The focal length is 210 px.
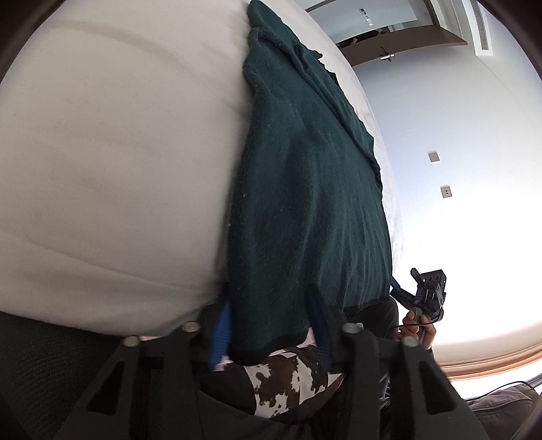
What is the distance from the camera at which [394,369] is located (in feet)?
0.182

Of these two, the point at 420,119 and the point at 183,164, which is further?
the point at 420,119

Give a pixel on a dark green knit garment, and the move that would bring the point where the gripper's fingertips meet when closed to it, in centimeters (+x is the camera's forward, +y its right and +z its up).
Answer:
(305, 203), offset (1.7, 2.4, 5.7)

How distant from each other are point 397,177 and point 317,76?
4.770ft

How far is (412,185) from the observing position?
4.182 ft

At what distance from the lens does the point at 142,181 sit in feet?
0.247

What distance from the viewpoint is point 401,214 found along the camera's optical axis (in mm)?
1329

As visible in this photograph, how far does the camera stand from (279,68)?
0.168m

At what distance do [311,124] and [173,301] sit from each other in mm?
202

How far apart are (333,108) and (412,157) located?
57.41 inches

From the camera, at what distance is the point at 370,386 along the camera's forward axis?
1.69 inches

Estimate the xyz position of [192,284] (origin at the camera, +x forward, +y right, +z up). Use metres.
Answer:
(0.094, -0.039, -0.025)

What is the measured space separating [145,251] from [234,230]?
0.153 ft

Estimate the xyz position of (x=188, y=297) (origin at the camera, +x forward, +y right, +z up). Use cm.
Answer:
(9.3, -4.1, -3.1)

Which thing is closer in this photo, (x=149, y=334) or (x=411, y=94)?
(x=149, y=334)

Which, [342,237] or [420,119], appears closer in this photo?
[342,237]

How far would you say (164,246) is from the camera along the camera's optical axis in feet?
0.270

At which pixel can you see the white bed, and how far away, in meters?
[101, 169], 0.059 meters

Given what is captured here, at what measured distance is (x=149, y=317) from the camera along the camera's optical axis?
76 millimetres
